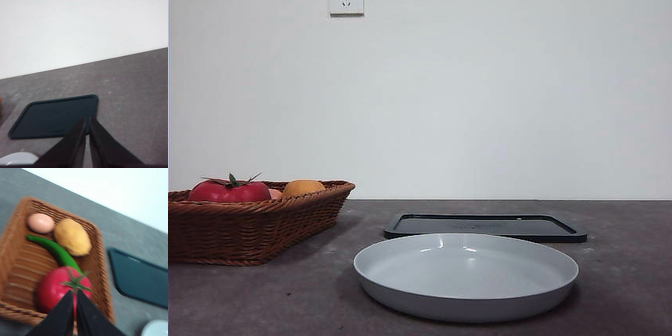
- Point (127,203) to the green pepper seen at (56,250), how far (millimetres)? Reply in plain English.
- In the real scene, point (127,203) and the green pepper seen at (56,250) are separated by 490 millimetres, point to point.
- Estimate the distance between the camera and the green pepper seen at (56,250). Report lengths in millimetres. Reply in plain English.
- The camera sees the green pepper seen at (56,250) at a depth of 404 millimetres.
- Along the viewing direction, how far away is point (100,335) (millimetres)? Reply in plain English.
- The estimated depth of point (100,335) from the camera is 76 millimetres.
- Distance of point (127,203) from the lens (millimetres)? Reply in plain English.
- Judging by eye, point (127,203) is 799 millimetres from the camera.
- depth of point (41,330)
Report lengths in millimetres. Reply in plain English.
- From where the picture was taken, point (41,330) is about 79 millimetres away.
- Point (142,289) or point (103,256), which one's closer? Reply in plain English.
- Of point (142,289) and point (103,256), the one nearer the lens is point (103,256).
